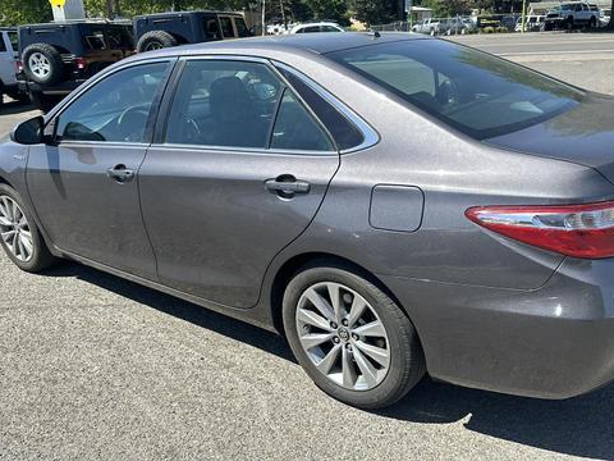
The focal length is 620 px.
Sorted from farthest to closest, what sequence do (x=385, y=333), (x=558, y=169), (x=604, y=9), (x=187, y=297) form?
(x=604, y=9) → (x=187, y=297) → (x=385, y=333) → (x=558, y=169)

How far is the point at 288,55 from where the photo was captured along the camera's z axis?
3033mm

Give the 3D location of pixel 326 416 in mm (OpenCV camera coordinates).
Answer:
(93, 865, 2895)

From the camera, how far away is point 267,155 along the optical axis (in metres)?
2.95

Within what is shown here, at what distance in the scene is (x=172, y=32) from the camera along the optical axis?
1557cm

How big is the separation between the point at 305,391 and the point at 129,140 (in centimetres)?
174

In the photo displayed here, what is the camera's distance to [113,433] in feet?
9.50

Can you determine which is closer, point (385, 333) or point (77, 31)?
point (385, 333)

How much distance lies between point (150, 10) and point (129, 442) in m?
40.3

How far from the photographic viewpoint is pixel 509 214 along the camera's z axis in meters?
2.24

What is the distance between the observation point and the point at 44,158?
4136 mm

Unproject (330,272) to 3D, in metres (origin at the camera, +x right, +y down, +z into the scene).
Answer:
(0.10, 0.18, 2.73)

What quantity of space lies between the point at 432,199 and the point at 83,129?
2.52 m

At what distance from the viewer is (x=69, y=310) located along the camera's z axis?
4156mm

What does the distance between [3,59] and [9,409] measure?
14.4 metres

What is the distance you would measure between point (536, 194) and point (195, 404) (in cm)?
189

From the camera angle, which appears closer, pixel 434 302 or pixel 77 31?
pixel 434 302

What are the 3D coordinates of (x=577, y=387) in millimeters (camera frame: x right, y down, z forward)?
(1025, 594, 2317)

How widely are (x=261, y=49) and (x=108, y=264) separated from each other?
171 cm

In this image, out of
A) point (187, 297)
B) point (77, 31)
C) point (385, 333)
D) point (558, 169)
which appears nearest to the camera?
point (558, 169)

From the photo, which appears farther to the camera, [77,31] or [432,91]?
[77,31]

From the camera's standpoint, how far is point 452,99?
2.88 meters

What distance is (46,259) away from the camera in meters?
4.67
